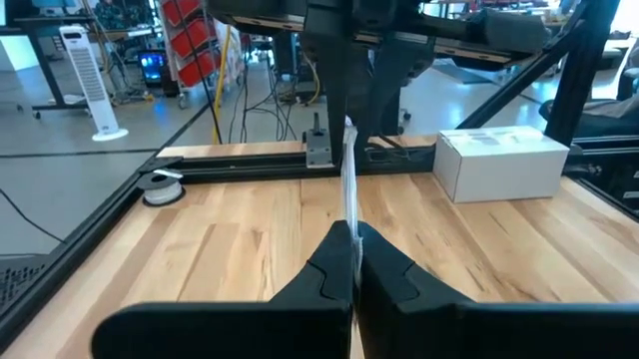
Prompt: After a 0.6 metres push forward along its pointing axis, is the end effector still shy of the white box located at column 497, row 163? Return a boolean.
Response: false

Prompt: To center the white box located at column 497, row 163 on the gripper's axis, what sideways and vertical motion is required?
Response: right by 0.238 metres; down by 0.074 metres

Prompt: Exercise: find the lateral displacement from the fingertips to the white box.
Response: right by 0.238 metres

